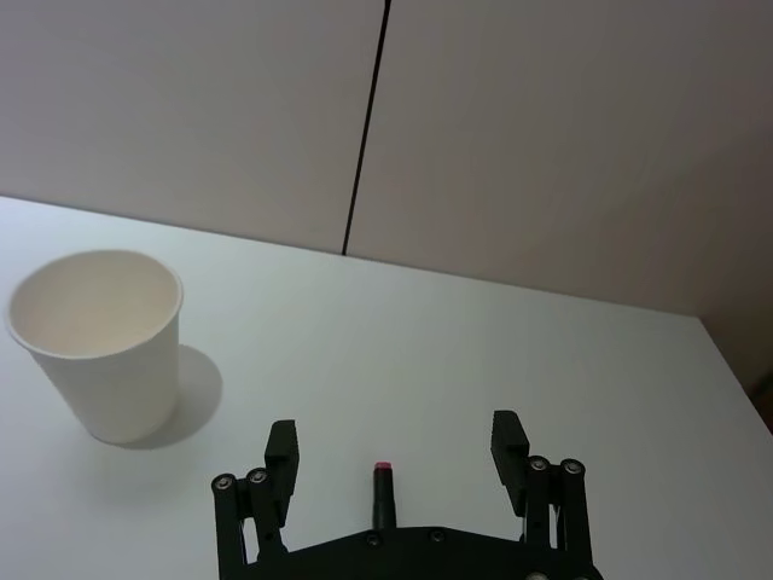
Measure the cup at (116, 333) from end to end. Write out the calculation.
Physical size ~ 12.4 cm
Edge pixels: (58, 260), (174, 405)
Apparent size = sqrt((174 - 58)**2 + (405 - 260)**2) = 186 px
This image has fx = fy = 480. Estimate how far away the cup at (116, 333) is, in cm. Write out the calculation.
Depth = focal length * physical size / apparent size = 480 * 12.4 / 186 = 32.0 cm
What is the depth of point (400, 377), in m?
0.420
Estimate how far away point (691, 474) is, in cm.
41.6
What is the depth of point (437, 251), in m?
0.511
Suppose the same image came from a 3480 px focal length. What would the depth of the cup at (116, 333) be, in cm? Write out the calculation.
Depth = focal length * physical size / apparent size = 3480 * 12.4 / 186 = 232.0 cm
